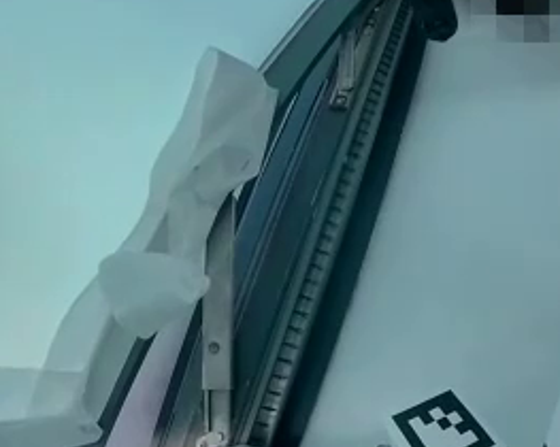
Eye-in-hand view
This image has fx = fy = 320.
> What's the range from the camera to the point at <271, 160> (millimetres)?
384 millimetres
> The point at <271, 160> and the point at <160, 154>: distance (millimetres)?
138 millimetres
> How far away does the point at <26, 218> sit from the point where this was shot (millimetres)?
197 millimetres
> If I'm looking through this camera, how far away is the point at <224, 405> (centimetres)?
26.2 centimetres
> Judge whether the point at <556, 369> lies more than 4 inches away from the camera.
Yep
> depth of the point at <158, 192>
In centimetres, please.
27.0 centimetres
